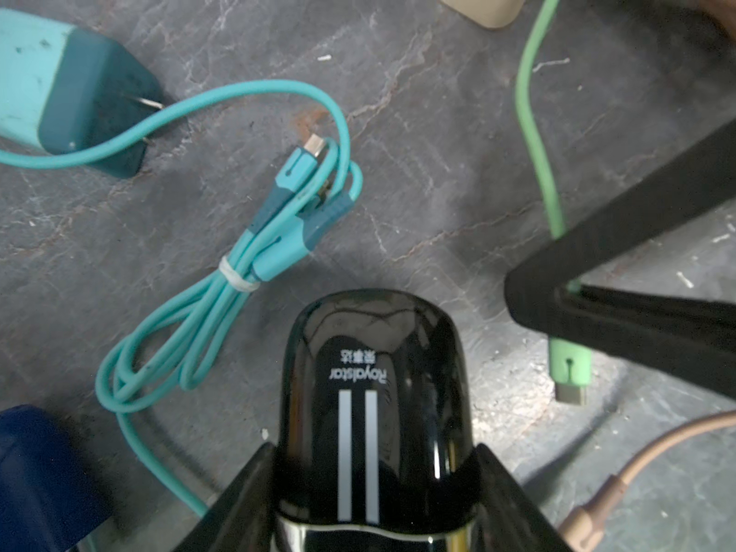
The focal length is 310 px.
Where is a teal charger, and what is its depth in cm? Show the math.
Pixel: (57, 90)
Edge pixels: (33, 147), (74, 25)
Size in pixels = √((74 - 33)² + (147 - 25)²) = 129 px
Physical size ≈ 4.0 cm
Depth = focal length × physical size / size in pixels = 310 × 4.0 / 129 = 9.6 cm
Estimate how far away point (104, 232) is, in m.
0.127
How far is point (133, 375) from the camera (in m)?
0.101
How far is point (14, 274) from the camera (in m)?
0.127
